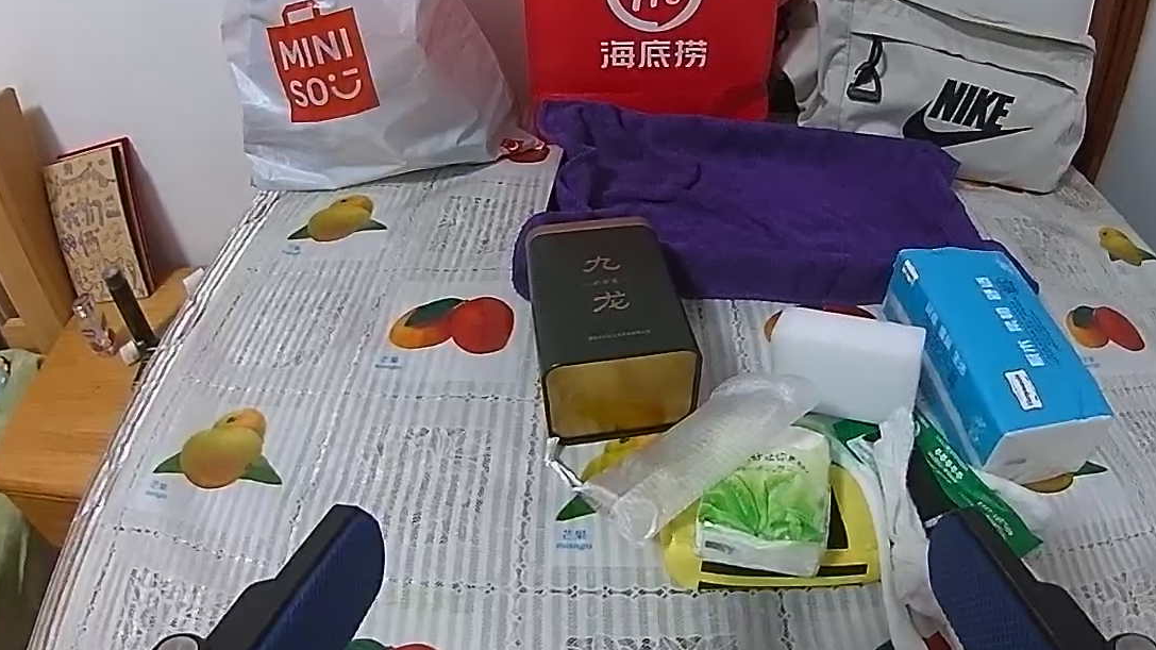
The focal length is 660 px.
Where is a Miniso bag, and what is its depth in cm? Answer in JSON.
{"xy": [340, 13], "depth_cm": 40.9}
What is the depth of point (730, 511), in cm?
26.1
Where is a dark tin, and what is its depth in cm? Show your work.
Position in the image: (612, 327)
Opposite edges: (535, 336), (685, 309)
Span in the image = √((685 − 535)² + (336 − 309)²) = 152 px
Actual span ≈ 7.9 cm
Distance from the camera = focal length × actual span / span in the image = 660 × 7.9 / 152 = 34.3 cm
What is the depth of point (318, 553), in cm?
8.6
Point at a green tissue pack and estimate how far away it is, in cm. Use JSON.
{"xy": [766, 507], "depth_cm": 26.1}
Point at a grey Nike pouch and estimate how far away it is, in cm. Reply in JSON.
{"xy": [947, 109], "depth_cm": 56.0}
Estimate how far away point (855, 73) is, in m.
0.567
